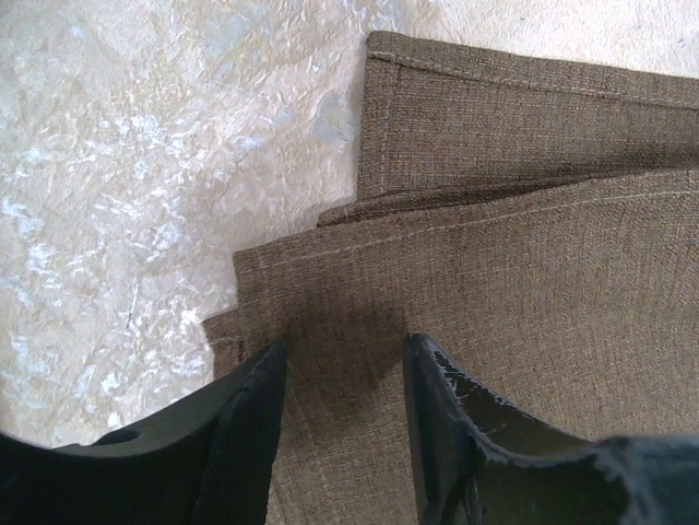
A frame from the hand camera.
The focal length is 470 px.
**Question:** Please report the distance between the lens and the spot at pixel (123, 53). Measure in cm.
**Answer:** 13.5 cm.

**Question:** The spot at pixel (251, 429) nearer to the lens than the spot at pixel (317, 292)? True or false?
**Answer:** True.

**Question:** Which is nearer to us in this shot, the spot at pixel (560, 94) or the spot at pixel (648, 476)?
**Answer:** The spot at pixel (648, 476).

**Question:** Let me check the distance from the spot at pixel (587, 232) to the spot at pixel (317, 292). Measure in cm.
**Answer:** 9.3 cm.

